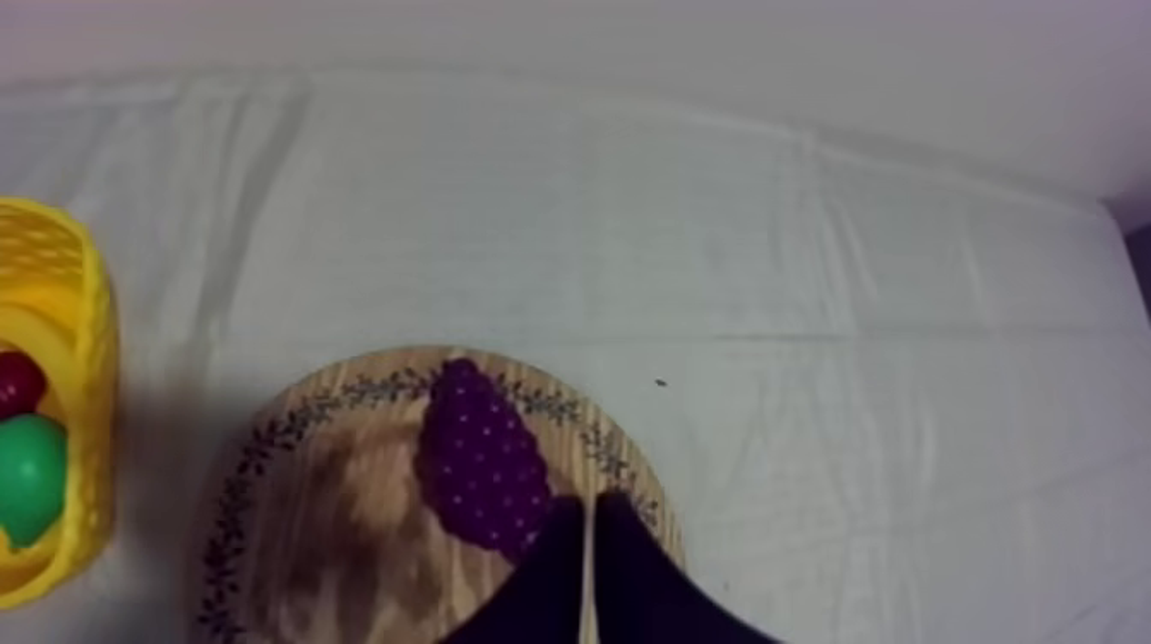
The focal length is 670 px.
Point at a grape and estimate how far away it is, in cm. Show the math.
Pixel: (482, 454)
Opposite edges: (423, 500), (529, 430)
Size in the image = √((529 - 423)² + (500 - 430)²) = 127 px
Physical size ≈ 8.8 cm
Distance = focal length × physical size / size in the image = 670 × 8.8 / 127 = 46.4 cm
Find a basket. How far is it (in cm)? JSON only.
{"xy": [88, 327], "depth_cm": 29.2}
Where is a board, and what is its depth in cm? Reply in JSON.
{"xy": [326, 531], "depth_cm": 40.5}
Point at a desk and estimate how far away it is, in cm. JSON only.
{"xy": [824, 257], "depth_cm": 59.3}
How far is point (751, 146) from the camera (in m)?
0.620
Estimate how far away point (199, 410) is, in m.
0.400
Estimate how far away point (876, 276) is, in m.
0.604
